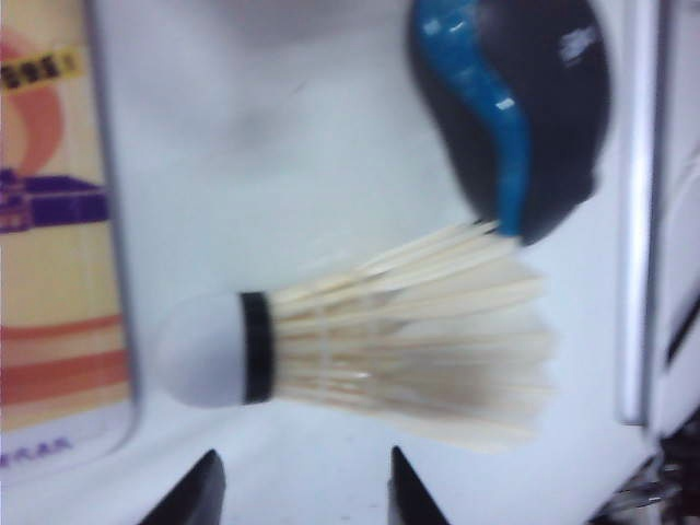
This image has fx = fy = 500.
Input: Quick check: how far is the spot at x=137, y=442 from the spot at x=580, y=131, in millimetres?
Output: 145 millimetres.
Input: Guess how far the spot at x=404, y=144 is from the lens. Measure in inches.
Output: 5.9 inches.
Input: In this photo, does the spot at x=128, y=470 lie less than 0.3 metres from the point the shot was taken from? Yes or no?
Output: Yes.
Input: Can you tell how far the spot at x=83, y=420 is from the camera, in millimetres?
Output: 114 millimetres.
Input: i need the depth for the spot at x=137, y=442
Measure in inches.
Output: 4.9 inches.
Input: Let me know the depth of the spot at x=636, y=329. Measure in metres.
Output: 0.248 metres.
